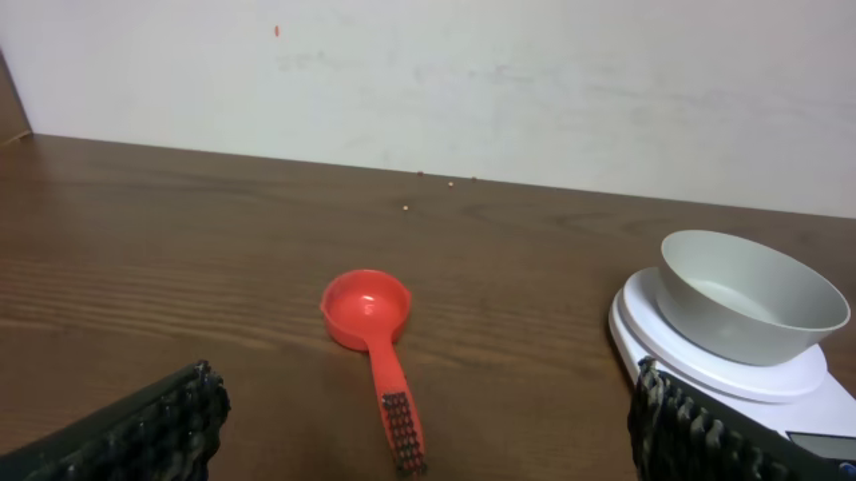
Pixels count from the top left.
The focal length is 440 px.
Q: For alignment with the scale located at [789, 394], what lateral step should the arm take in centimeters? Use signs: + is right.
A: 24
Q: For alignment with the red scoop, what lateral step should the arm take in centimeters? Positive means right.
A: -5
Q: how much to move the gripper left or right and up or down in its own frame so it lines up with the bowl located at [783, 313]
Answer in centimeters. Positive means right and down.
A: [27, 12]
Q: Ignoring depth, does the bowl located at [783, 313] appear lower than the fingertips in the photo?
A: no
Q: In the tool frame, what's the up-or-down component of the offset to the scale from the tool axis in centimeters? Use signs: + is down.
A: 14
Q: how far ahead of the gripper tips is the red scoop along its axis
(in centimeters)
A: 22
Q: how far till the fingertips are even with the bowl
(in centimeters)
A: 20
